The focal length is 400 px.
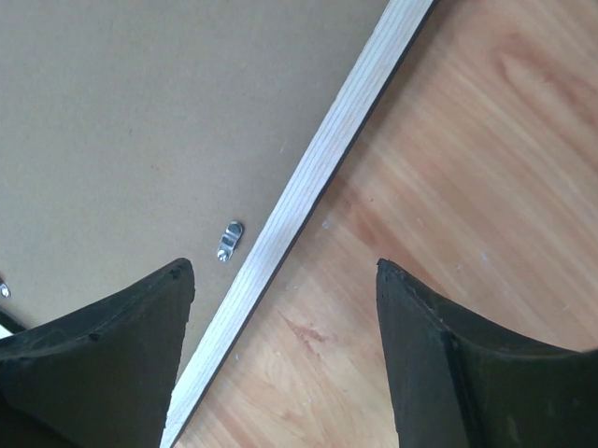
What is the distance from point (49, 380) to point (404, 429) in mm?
85

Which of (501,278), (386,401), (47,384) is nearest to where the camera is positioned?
(47,384)

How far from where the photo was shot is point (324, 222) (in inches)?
7.82

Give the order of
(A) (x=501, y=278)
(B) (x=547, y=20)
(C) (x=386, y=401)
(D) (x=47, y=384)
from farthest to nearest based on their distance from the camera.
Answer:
(C) (x=386, y=401), (A) (x=501, y=278), (B) (x=547, y=20), (D) (x=47, y=384)

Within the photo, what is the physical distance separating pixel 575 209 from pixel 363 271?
0.313ft

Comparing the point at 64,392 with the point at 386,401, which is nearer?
the point at 64,392

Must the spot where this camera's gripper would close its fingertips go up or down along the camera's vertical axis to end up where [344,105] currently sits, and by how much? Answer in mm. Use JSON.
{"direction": "up", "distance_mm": 68}

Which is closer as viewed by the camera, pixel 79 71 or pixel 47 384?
pixel 47 384

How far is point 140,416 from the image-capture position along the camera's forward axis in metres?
0.102

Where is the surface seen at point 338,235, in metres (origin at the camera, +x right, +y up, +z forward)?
(0.020, -0.006, 0.198)

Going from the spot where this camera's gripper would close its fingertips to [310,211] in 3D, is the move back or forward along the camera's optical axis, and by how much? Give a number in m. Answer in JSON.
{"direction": "forward", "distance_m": 0.041}

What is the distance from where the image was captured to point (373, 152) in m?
0.187

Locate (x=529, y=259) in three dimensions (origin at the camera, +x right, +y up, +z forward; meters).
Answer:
(0.103, -0.016, 0.179)

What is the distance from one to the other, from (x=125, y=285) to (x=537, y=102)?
229 millimetres

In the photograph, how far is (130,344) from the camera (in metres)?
0.096

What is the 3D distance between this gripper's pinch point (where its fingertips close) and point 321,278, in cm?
5.9

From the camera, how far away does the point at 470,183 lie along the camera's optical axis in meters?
0.179

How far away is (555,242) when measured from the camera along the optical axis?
0.576ft

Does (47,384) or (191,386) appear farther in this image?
(191,386)

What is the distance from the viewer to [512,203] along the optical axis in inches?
6.94

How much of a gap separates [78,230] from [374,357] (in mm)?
183

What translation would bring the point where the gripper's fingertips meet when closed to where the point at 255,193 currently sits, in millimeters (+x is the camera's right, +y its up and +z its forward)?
(-15, 33, 54)

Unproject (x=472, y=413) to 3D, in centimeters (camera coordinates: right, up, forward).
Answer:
(2.7, -3.0, 6.3)

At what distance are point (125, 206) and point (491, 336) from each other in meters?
0.200

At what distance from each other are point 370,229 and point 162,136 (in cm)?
11.8

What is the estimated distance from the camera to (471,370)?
0.063 m

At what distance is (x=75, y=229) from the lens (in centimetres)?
23.3
